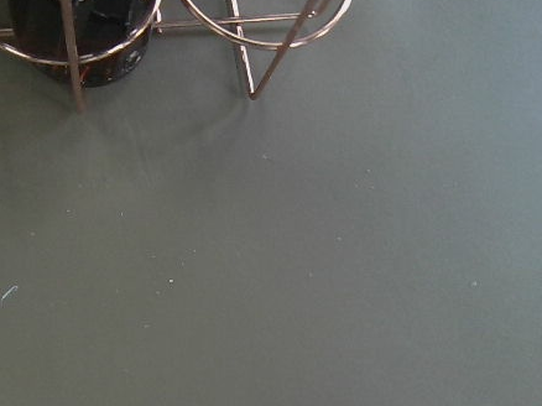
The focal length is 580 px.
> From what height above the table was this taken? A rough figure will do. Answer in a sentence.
It's 287 millimetres up.
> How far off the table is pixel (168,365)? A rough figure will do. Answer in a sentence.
Its height is 0 millimetres.
